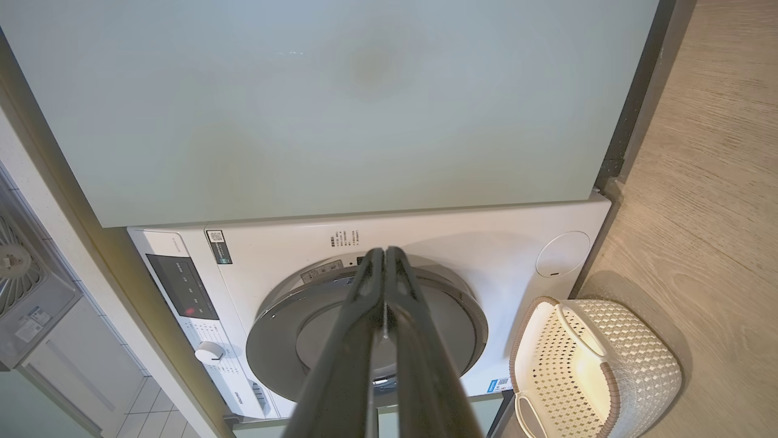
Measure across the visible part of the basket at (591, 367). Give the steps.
Actual size ≈ 31.4 cm
Edges: (510, 367), (679, 367)
Size in pixels = 679 − 510 = 169 px
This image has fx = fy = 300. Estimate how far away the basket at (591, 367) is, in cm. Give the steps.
Distance from the camera = focal length × actual size / size in pixels = 300 × 31.4 / 169 = 55.7 cm
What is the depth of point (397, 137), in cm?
40.3
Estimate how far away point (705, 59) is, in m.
0.370
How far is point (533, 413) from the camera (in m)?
0.599
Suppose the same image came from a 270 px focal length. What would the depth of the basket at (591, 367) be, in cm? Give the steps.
Distance from the camera = focal length × actual size / size in pixels = 270 × 31.4 / 169 = 50.2 cm
